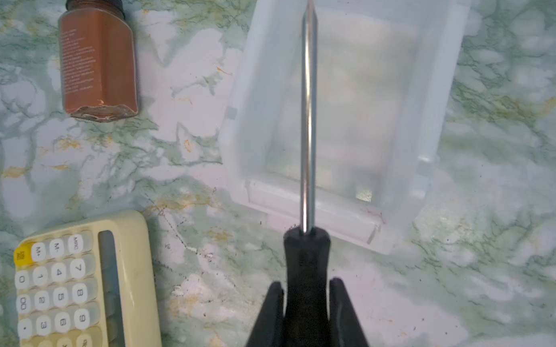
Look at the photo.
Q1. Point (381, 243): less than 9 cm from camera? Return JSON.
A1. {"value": false}

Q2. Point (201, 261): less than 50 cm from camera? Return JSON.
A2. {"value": true}

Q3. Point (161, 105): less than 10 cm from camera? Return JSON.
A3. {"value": false}

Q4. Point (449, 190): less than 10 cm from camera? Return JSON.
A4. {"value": false}

